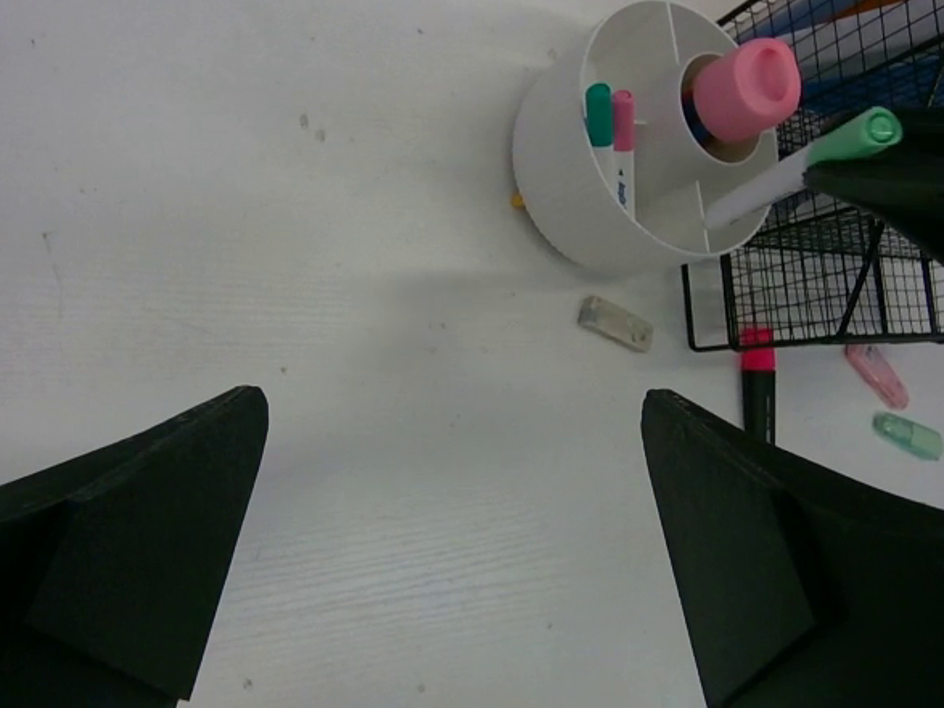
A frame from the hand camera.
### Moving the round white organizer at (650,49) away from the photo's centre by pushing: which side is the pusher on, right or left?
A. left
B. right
A. left

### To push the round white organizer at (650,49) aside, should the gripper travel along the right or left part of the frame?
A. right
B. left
A. right

